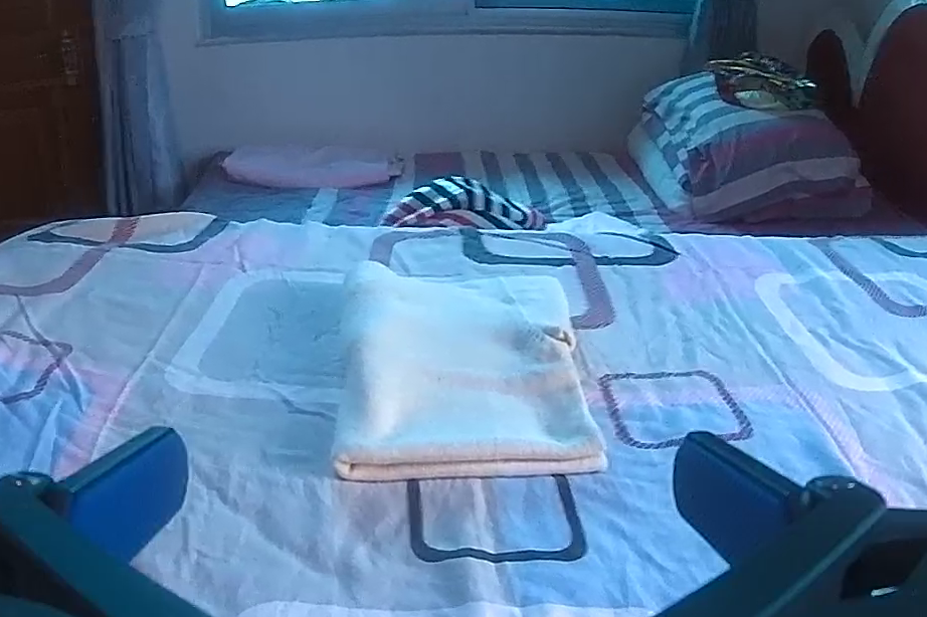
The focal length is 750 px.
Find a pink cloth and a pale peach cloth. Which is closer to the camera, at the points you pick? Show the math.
Pink cloth: at (307, 168), depth ≈ 209.0 cm
Pale peach cloth: at (465, 380), depth ≈ 54.3 cm
Comparison: 54.3 < 209.0
Closer: pale peach cloth
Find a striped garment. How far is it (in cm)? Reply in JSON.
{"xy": [465, 204], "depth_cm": 135.7}
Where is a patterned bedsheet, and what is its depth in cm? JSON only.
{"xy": [804, 380], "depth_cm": 56.9}
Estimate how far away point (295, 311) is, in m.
0.701
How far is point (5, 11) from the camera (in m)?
2.132
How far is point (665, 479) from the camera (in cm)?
46.4
